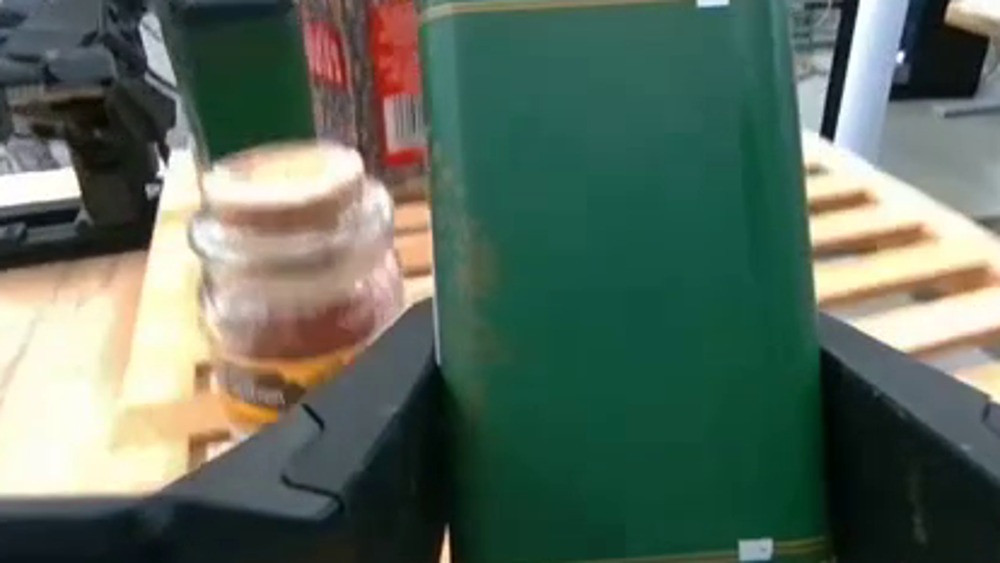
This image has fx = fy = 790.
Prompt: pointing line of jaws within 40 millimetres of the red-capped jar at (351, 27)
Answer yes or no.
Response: no

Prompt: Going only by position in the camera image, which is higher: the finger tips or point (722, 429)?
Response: The finger tips are higher in the camera image.

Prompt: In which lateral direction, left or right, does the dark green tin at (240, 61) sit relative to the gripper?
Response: Left.

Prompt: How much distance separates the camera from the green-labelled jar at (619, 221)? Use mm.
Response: That's 83 millimetres.

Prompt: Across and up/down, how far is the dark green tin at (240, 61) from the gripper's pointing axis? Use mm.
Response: It's 84 millimetres left and 24 millimetres up.

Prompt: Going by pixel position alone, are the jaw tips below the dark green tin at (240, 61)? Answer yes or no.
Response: Yes.

